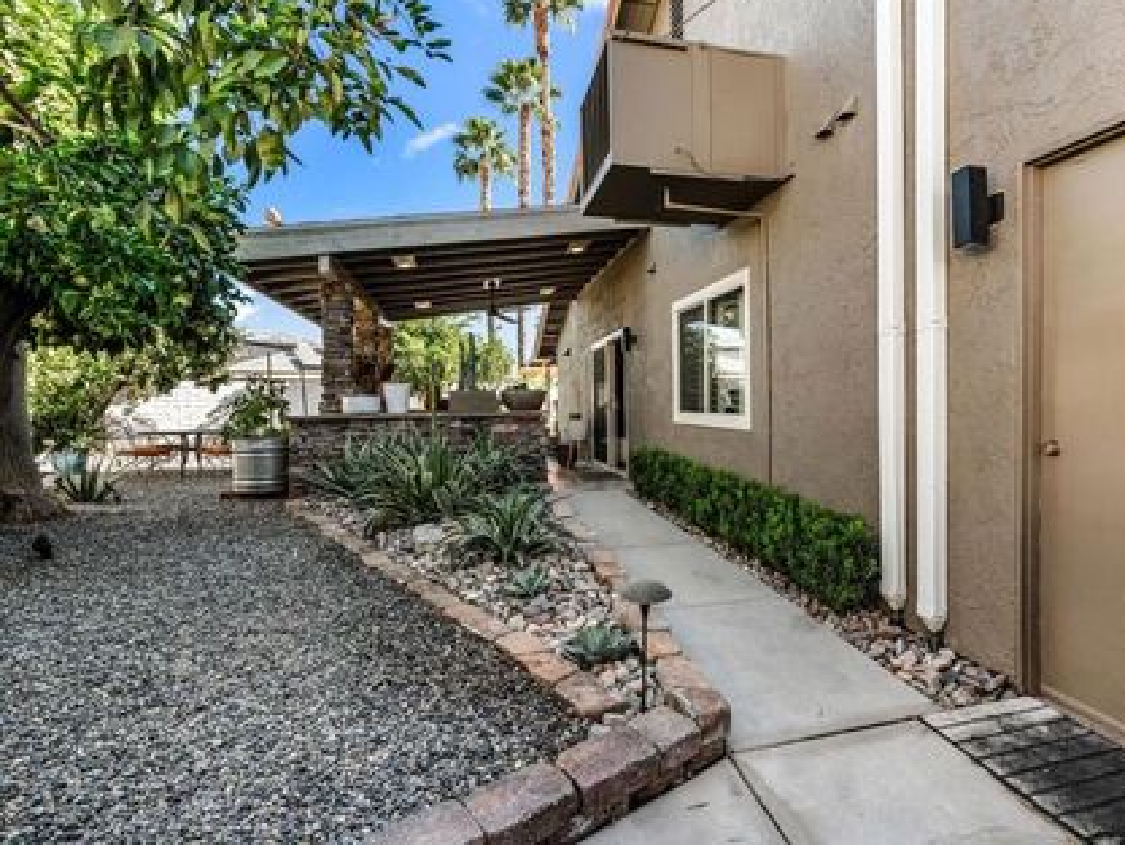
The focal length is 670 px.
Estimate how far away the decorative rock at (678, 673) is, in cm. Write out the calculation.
Edges: (655, 675), (702, 674)
Physical span ≈ 21.8 cm
Apparent span = √((702 - 655)² + (675 - 674)²) = 47 px
Depth = focal length · physical span / apparent span = 670 · 21.8 / 47 = 310.8 cm
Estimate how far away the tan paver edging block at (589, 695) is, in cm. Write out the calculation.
Edges: (569, 675), (619, 713)
Physical span ≈ 27.6 cm
Apparent span = √((619 - 569)² + (713 - 675)²) = 63 px
Depth = focal length · physical span / apparent span = 670 · 27.6 / 63 = 293.5 cm
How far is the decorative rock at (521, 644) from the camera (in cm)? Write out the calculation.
Edges: (496, 646), (541, 640)
Physical span ≈ 24.1 cm
Apparent span = √((541 - 496)² + (646 - 640)²) = 45 px
Depth = focal length · physical span / apparent span = 670 · 24.1 / 45 = 358.8 cm
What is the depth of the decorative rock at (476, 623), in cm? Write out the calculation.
Edges: (447, 605), (501, 636)
Physical span ≈ 36.1 cm
Apparent span = √((501 - 447)² + (636 - 605)²) = 62 px
Depth = focal length · physical span / apparent span = 670 · 36.1 / 62 = 390.1 cm
